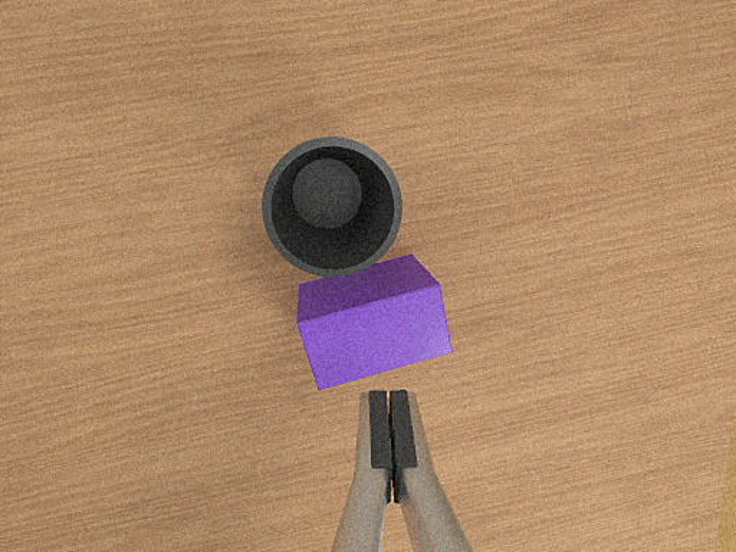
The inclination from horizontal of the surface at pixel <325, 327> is 0 degrees.
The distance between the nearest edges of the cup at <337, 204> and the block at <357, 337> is 0.019 m.
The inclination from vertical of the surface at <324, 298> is 0 degrees.
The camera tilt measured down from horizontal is 71 degrees.
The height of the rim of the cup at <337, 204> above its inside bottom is 0.061 m.
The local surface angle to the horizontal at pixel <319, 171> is 0 degrees.
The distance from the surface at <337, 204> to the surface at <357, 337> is 0.078 m.
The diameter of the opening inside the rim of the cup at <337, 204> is 0.052 m.
